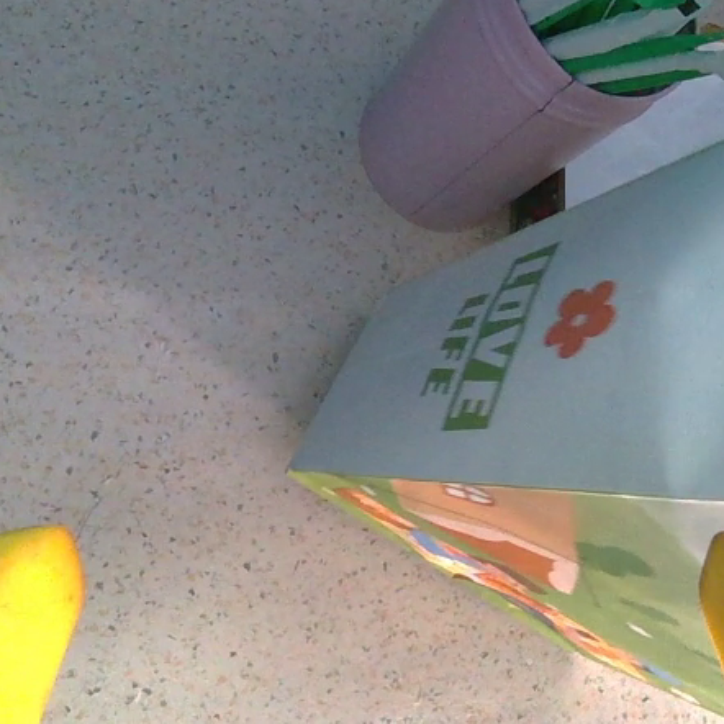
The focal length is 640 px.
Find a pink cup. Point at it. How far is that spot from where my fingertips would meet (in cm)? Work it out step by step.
Where the fingertips would meet: pixel (388, 564), depth: about 9.3 cm
Pink cup: pixel (475, 117), depth: about 28.9 cm
Ahead = object depth - fingertip depth = 28.9 - 9.3 = 19.6 cm
Right of the fingertips: about 4.2 cm
Down from the fingertips: about -13.1 cm
Straight-line distance = sqrt(ahead^2 + right^2 + down^2) = sqrt(19.6^2 + 4.2^2 + (-13.1)^2) = 23.9 cm
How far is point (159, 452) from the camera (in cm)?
30.8
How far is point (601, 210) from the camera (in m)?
0.193
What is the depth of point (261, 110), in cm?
36.4
